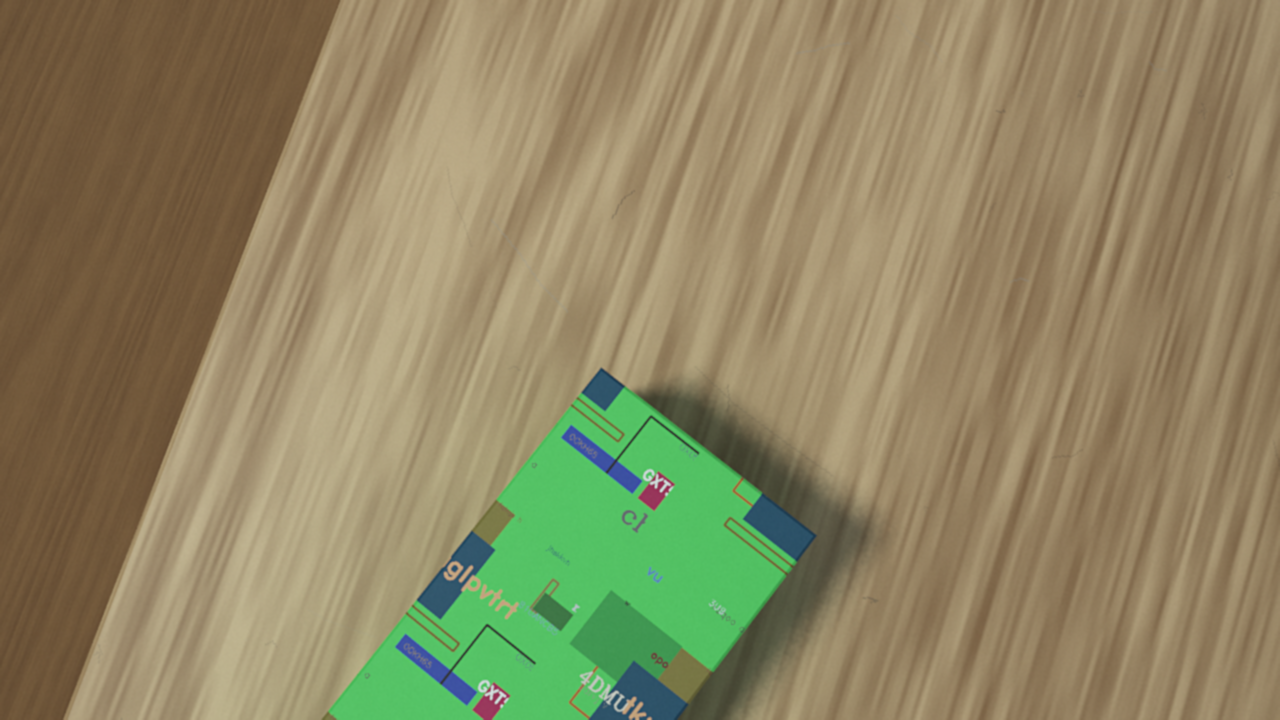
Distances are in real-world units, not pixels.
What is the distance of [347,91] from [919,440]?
21.7 centimetres

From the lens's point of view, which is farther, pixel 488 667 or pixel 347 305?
pixel 347 305

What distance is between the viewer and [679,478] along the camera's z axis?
1.188 feet

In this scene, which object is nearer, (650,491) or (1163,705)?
(650,491)

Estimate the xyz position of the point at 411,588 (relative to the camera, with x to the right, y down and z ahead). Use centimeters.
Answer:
(-7.1, 7.1, 42.6)

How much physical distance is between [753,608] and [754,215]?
0.461ft

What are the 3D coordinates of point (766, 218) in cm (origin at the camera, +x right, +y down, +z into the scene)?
(4.1, -4.6, 44.2)

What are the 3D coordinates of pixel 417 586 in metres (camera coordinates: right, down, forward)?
(-0.069, 0.071, 0.426)

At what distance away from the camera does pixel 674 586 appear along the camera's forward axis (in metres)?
0.358

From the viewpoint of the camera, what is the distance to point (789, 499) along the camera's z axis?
1.409 ft

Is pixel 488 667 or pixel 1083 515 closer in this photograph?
pixel 488 667

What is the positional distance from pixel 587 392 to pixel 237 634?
14.7 cm

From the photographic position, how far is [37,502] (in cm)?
110.8

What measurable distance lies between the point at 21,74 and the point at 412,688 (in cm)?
98.3

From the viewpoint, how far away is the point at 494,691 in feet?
1.164

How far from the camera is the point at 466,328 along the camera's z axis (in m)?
0.437

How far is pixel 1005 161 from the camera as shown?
1.457 feet

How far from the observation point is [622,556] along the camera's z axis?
0.359m

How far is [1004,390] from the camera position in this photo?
17.09 inches

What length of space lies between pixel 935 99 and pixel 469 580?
0.722ft
